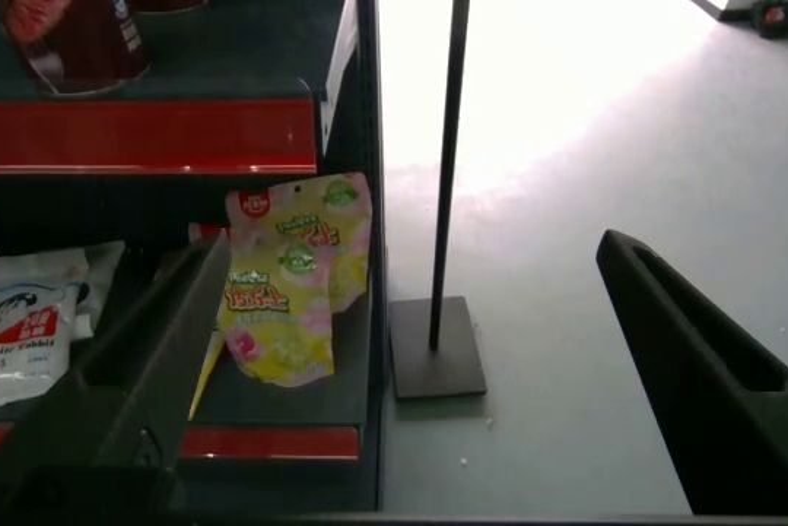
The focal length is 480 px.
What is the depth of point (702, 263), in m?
1.487
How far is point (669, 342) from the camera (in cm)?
9.4
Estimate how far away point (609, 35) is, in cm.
234.1
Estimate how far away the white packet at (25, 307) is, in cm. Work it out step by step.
Physical size ≈ 21.0 cm
Edges: (6, 403), (37, 254)
Apparent size = √((37 − 6)² + (403 − 254)²) = 152 px
Distance from the camera = focal length × physical size / apparent size = 480 × 21.0 / 152 = 66.3 cm
